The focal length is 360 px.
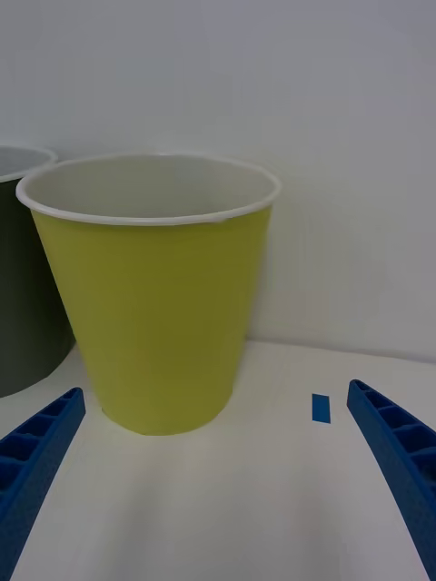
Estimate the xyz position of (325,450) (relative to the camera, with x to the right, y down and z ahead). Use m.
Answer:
(0.106, 0.150, 0.338)

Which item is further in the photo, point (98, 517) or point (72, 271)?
point (98, 517)

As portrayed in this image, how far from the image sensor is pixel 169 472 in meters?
0.31

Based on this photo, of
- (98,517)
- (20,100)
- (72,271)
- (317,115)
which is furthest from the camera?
(20,100)

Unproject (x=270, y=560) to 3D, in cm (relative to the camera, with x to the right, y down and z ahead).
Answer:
(4.1, 19.5, 25.7)

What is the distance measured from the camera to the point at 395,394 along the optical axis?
0.40 meters

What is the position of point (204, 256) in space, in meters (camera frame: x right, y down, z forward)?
(-0.006, -0.024, 0.236)

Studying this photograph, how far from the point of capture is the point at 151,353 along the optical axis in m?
0.28

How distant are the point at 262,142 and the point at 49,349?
321mm

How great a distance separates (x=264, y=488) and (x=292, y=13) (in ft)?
1.37

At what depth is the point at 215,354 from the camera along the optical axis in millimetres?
303

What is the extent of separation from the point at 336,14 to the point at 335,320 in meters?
0.32

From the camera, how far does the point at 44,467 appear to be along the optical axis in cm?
10.3

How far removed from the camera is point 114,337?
27.1cm

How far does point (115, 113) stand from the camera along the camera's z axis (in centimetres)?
37.6

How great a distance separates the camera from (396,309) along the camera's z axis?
427mm

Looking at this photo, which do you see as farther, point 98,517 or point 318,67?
point 318,67

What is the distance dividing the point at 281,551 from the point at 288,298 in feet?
0.86

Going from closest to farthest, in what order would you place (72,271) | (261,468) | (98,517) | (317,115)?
(72,271) → (98,517) → (261,468) → (317,115)

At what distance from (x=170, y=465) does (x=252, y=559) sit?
9.9 cm

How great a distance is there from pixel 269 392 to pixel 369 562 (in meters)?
0.17

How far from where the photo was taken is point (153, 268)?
0.23 meters

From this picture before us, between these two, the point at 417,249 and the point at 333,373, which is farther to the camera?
the point at 333,373
